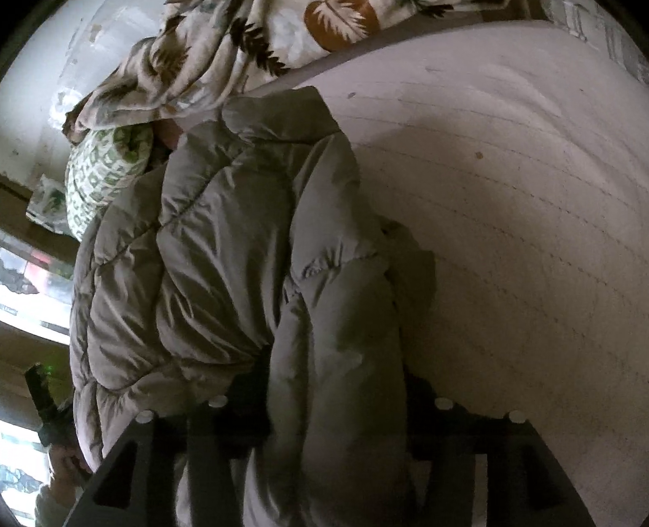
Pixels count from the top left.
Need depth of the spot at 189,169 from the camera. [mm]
139mm
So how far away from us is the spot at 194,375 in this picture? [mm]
127mm
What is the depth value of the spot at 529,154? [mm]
128mm
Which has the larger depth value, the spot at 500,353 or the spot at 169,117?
the spot at 169,117
